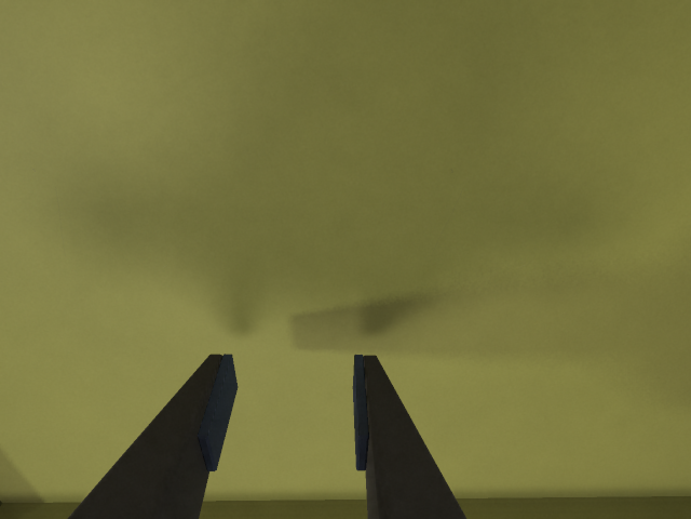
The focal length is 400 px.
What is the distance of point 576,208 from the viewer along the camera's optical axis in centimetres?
9.6

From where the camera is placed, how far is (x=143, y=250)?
0.101 meters

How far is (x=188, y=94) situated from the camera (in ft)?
0.265

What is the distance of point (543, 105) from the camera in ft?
0.272

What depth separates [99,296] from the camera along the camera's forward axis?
109 mm

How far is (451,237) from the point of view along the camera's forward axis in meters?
0.100

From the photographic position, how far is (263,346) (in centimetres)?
12.1

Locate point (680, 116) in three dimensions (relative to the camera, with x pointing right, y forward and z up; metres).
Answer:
(0.070, 0.085, 0.030)

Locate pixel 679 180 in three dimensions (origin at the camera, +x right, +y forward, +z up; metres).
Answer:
(0.076, 0.093, 0.018)

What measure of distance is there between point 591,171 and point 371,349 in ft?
0.242

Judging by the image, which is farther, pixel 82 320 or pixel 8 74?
pixel 82 320

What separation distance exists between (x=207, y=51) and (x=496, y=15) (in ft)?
0.177

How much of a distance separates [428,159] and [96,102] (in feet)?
0.228

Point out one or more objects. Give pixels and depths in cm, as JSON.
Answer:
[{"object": "tray", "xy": [346, 236], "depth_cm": 10.0}]

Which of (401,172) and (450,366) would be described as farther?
(450,366)

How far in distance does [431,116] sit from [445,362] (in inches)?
2.99

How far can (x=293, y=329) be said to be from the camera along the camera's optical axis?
0.384 feet

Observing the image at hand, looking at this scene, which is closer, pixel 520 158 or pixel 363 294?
pixel 520 158
